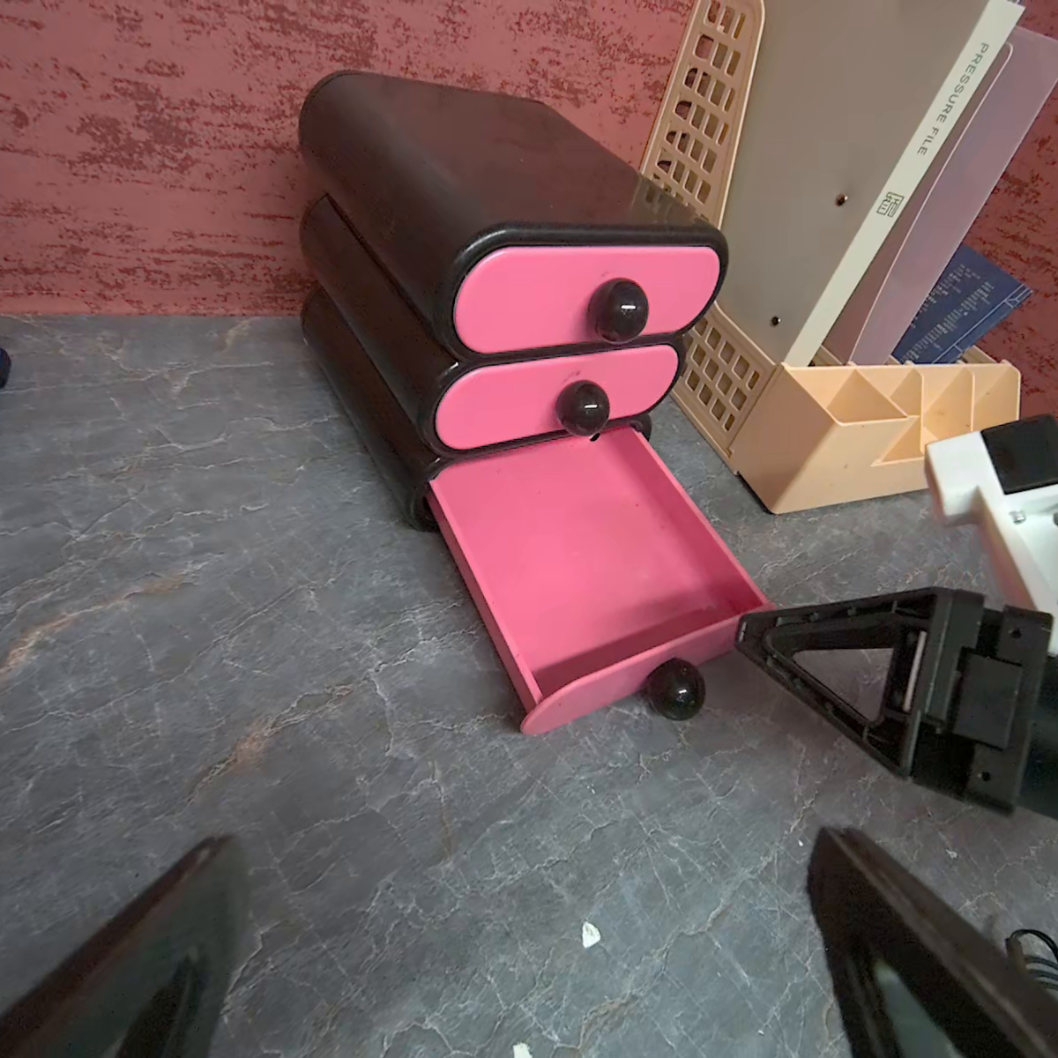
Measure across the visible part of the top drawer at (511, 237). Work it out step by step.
Physical size: about 23.6 cm
Edge pixels: (312, 92), (648, 336)
Size in pixels = sqrt((648 - 312)^2 + (336 - 92)^2) = 415 px
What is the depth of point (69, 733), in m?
0.26
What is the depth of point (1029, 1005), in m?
0.06
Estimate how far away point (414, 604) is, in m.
0.34
